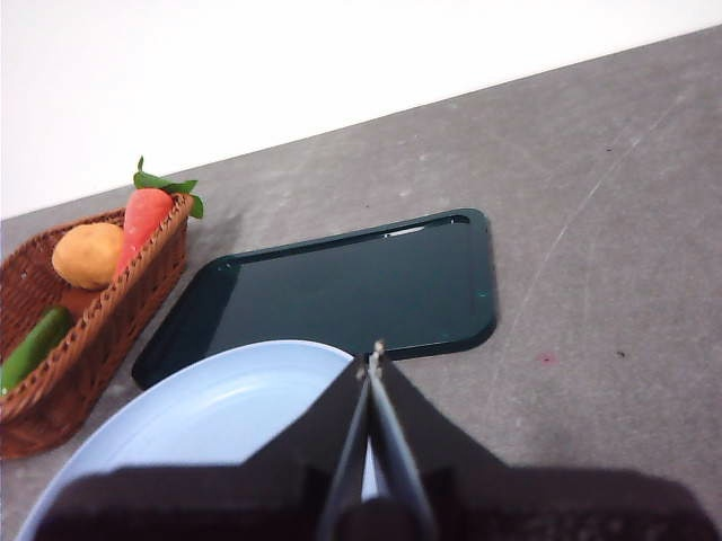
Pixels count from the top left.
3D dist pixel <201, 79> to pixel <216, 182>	0.147 metres.
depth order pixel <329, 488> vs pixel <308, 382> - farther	Pixel <308, 382>.
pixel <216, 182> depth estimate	0.698 metres.
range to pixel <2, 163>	0.806 metres.
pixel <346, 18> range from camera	0.652 metres.
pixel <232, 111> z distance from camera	0.733 metres.
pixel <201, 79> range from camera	0.711 metres.
